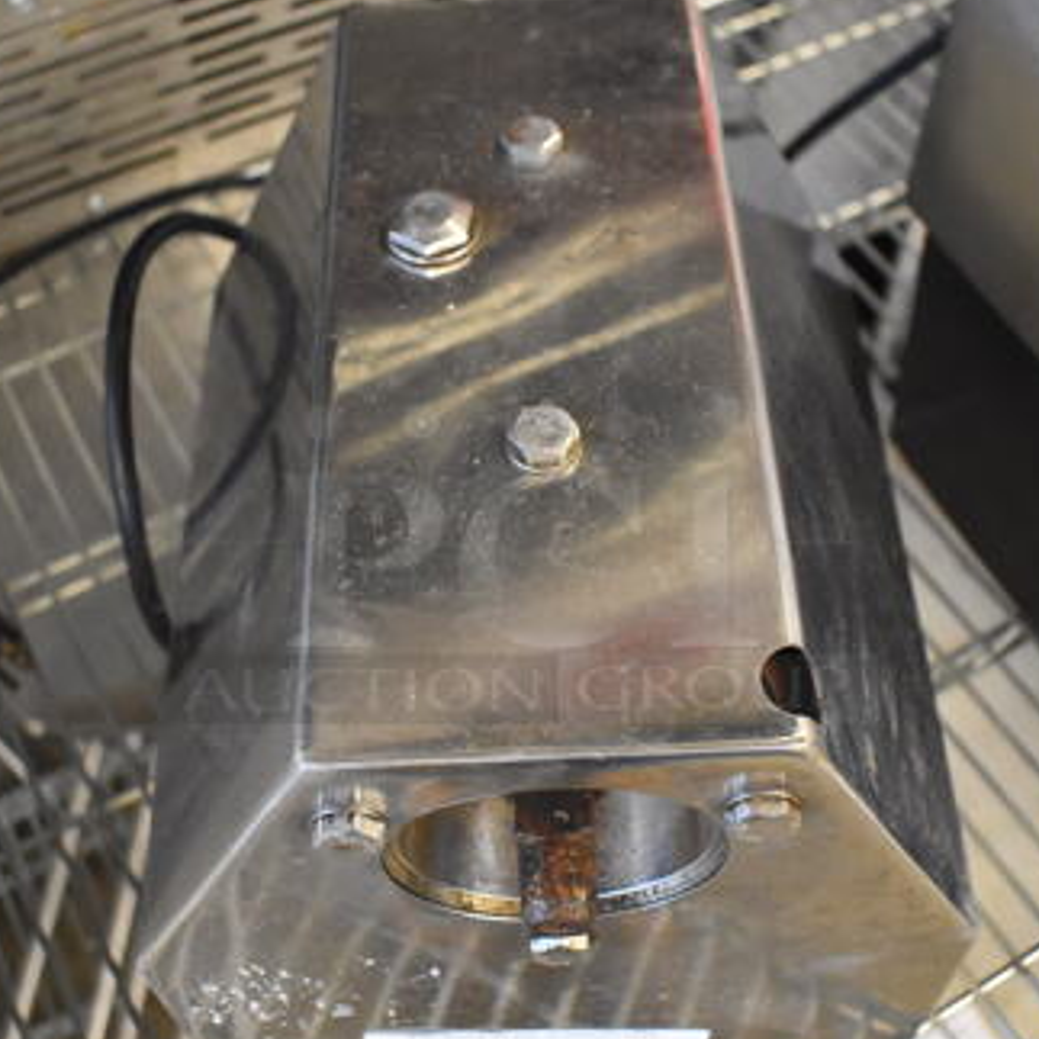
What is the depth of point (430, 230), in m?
0.343
